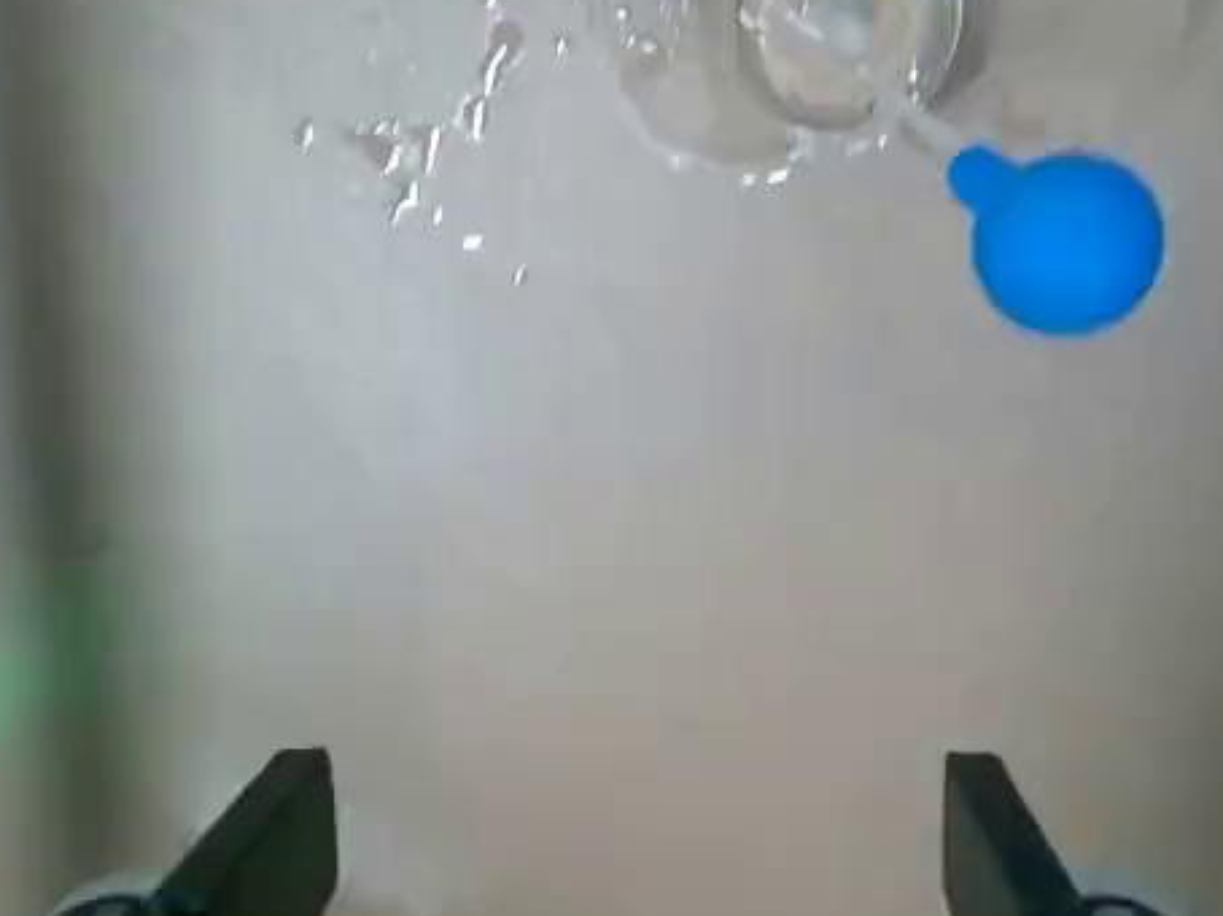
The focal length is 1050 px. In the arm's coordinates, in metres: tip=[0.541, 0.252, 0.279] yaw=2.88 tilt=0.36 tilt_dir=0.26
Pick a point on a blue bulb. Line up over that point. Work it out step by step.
Blue bulb: pixel (1068, 224)
Spot straight below the gripper: (902, 342)
Gap right in the image ≈ 0.054 m
Gap up in the image ≈ 0.072 m
Image right, in the arm's axes = (cos(yaw), sin(yaw)) = (cos(2.88), sin(2.88)) = (-0.966, 0.259)
Image up, in the arm's axes = (-sin(yaw), cos(yaw)) = (-0.259, -0.966)
Move = gap right × image right + gap up × image up = 0.054 × (-0.966, 0.259) + 0.072 × (-0.259, -0.966) = (-0.071, -0.056) m
Goal = tip + move = (0.541, 0.252) + (-0.071, -0.056) = (0.470, 0.196) m
Distance to move = √((-0.071)² + (-0.056)²) = 0.090 m
Lined up already (within 0.02 m)? 0.090 ≥ 0.02, so no
